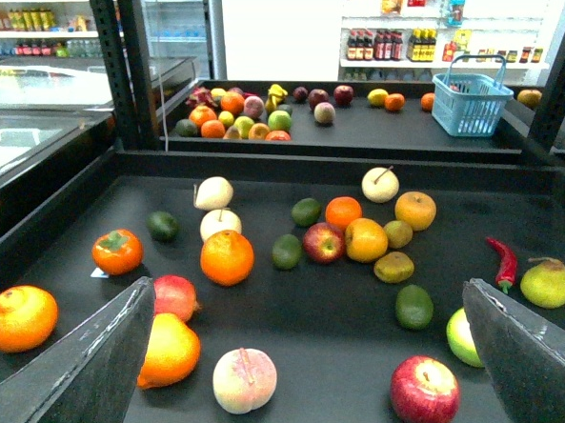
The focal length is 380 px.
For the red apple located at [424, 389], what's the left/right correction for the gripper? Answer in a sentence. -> The left/right gap between the gripper fingers and the red apple located at [424, 389] measures 16.8 centimetres right.
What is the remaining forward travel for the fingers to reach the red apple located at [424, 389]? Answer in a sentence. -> Only counting the approach direction, the red apple located at [424, 389] is forward of the fingertip plane by 20.4 centimetres.
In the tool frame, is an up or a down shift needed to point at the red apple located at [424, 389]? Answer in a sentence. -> For pointing at the red apple located at [424, 389], the required vertical shift in the gripper frame is down.
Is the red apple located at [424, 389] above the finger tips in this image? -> No.
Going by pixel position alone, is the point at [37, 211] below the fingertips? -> No.
